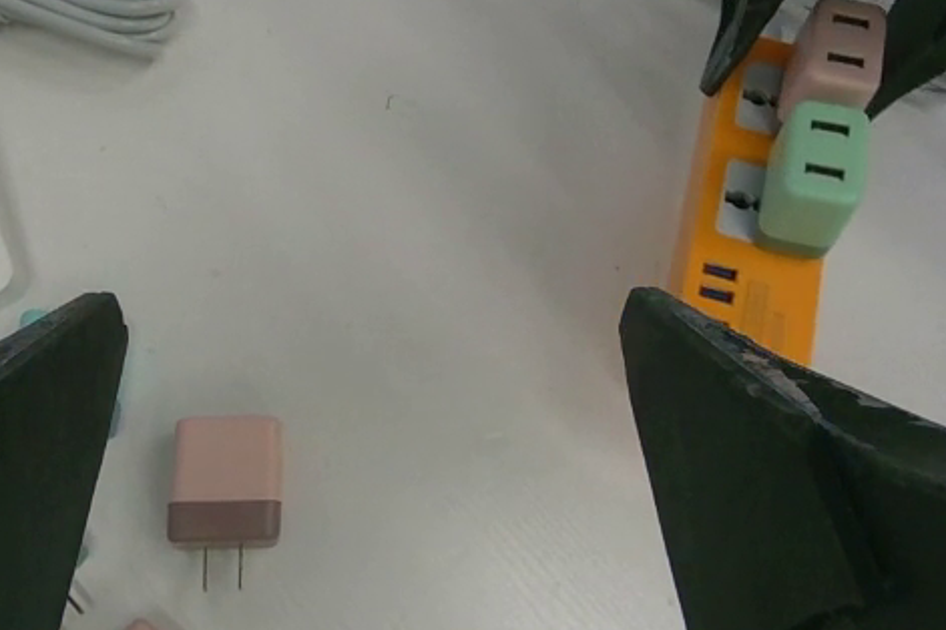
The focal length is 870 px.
depth of the orange socket strip
(A) 12.7 in (B) 7.5 in
=> A
What is the real-world size of the green plug at (816, 169) at its longest?
(A) 1.2 in (B) 2.1 in (C) 0.7 in
=> B
What's the straight distance from the orange socket strip at (750, 285) over to the green plug at (816, 169)?
(A) 3.5 in (B) 2.1 in
=> B
